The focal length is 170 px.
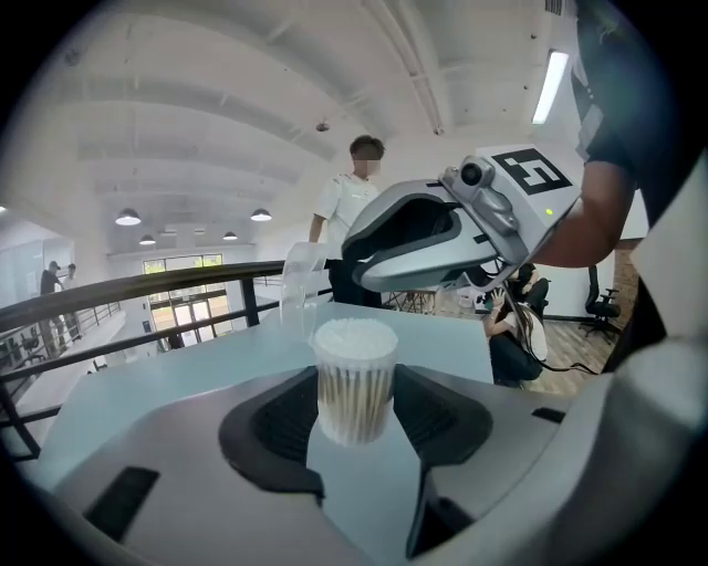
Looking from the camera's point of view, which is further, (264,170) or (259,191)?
(259,191)

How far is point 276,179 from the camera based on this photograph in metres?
4.165

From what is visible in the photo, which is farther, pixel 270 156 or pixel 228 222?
pixel 228 222

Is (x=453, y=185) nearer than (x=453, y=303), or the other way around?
(x=453, y=185)

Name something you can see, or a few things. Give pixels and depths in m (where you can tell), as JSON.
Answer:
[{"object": "clear lid", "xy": [301, 282]}, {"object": "cotton swab container", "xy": [354, 381], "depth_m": 0.073}]

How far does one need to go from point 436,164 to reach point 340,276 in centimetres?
334.2

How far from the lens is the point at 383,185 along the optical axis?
3486 millimetres

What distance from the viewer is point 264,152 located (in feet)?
9.932

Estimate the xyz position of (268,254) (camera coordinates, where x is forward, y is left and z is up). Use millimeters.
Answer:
(6222, 3432, 1148)

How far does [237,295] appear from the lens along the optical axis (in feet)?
20.240

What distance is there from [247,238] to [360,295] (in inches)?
271.76

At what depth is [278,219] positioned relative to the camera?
17.800 ft

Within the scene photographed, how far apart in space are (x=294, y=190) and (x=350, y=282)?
4.891 meters

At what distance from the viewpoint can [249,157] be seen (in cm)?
302.9

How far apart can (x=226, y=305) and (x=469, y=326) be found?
8.375 metres

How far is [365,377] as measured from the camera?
0.073 metres

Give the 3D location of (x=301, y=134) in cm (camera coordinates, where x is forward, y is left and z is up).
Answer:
(275.3, 110.9, 317.3)

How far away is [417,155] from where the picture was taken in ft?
9.457
